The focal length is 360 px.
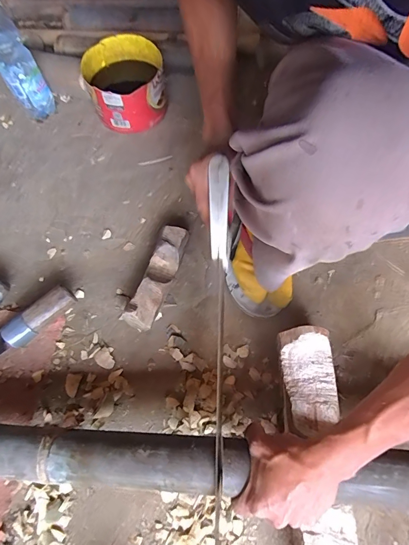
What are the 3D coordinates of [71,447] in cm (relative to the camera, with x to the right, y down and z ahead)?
(-14.6, 19.2, 39.7)

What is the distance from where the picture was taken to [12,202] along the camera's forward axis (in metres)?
0.645

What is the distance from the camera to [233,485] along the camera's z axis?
37.3cm

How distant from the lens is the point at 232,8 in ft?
1.398

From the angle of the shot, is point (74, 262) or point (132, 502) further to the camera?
point (74, 262)

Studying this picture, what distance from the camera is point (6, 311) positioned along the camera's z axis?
1.835ft

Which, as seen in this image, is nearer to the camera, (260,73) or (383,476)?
(383,476)

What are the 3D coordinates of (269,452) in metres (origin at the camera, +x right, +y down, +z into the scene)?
(0.064, 0.178, 0.356)

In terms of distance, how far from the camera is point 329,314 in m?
0.552

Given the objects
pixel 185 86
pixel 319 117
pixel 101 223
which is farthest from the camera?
pixel 185 86

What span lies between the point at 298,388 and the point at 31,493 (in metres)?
0.359

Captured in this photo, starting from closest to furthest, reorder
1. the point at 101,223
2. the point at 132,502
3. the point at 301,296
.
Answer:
the point at 132,502, the point at 301,296, the point at 101,223

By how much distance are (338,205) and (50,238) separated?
54.4 centimetres

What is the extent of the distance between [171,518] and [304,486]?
20.0cm

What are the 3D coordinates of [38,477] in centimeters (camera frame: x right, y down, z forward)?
(-18.0, 22.2, 39.1)

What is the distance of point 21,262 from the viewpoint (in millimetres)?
596

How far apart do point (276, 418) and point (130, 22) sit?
2.675 ft

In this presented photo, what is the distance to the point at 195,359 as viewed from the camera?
1.712ft

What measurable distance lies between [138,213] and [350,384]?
0.430m

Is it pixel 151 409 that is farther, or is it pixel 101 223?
pixel 101 223

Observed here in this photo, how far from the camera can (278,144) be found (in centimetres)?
18.6

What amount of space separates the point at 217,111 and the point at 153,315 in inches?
11.43

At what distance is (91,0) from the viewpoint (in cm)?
79.3
